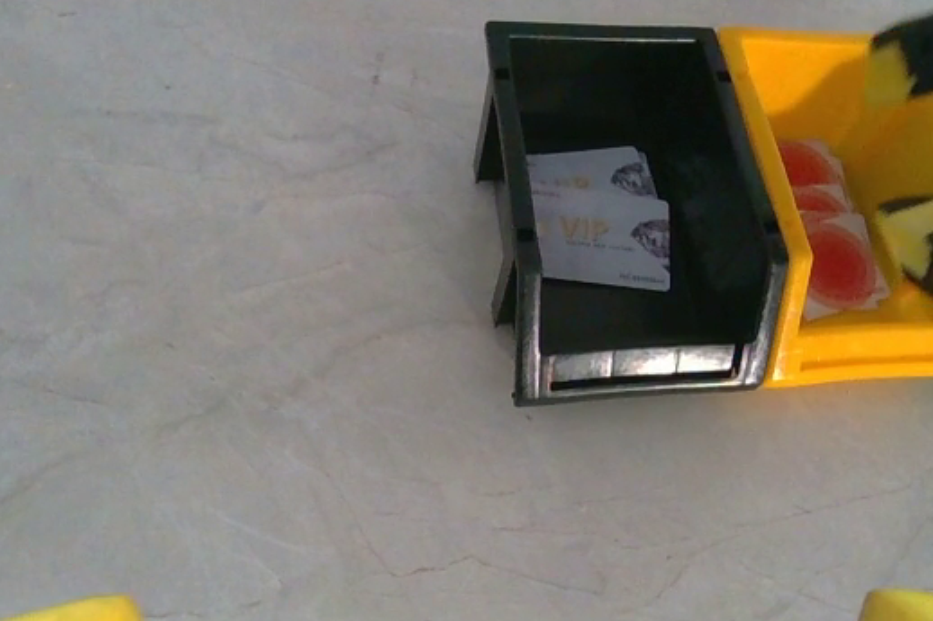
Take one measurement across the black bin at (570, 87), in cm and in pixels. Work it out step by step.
Real size ~ 18.2 cm
Edges: (617, 27), (644, 391)
Apparent size = sqrt((644 - 617)**2 + (391 - 27)**2) = 365 px
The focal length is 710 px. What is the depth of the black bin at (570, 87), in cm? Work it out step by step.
Depth = focal length * real size / apparent size = 710 * 18.2 / 365 = 35.4 cm
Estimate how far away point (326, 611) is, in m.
0.300
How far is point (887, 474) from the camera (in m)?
0.360
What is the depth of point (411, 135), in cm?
40.9
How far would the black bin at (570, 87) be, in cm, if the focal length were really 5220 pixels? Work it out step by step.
Depth = focal length * real size / apparent size = 5220 * 18.2 / 365 = 260.3 cm
